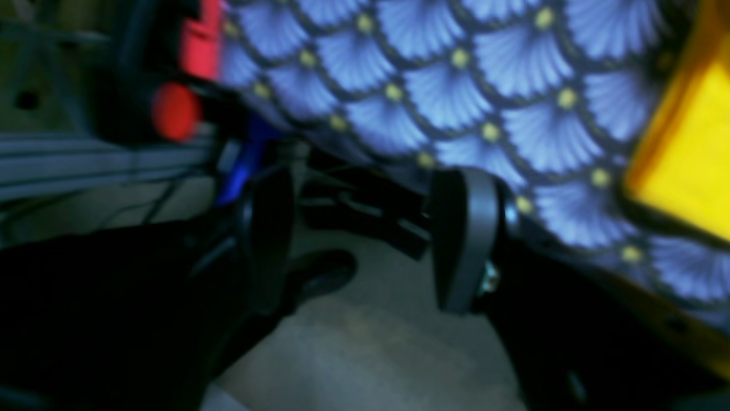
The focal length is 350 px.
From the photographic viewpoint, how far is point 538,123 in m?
0.12

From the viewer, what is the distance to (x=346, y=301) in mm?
1078

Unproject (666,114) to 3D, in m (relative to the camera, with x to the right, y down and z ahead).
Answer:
(0.092, -0.028, 0.106)

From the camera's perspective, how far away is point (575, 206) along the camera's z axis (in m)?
0.12

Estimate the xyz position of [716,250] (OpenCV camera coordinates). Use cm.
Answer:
(11.4, 1.5, 11.2)

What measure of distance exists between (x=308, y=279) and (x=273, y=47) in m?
0.90

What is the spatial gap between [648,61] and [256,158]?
200 mm

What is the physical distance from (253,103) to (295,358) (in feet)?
3.81

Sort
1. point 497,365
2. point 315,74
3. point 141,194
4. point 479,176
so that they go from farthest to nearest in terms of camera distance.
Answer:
point 141,194, point 497,365, point 315,74, point 479,176

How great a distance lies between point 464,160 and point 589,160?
4.1 cm

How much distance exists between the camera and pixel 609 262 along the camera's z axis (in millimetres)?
123

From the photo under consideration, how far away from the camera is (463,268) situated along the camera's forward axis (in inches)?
3.25

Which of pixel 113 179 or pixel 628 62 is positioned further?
pixel 113 179

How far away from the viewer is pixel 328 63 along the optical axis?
5.60 inches

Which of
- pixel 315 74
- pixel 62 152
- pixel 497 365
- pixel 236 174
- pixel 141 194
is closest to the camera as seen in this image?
pixel 315 74

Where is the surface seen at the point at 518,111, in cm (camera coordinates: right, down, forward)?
(5.4, -3.3, 12.4)

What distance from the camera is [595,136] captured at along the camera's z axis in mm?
118

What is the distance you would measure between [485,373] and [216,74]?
1.06 m

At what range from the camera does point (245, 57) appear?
153 mm

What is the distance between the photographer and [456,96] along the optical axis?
130 millimetres

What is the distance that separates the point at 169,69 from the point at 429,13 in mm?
103

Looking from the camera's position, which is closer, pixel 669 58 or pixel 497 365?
pixel 669 58

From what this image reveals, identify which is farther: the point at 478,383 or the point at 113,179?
the point at 478,383
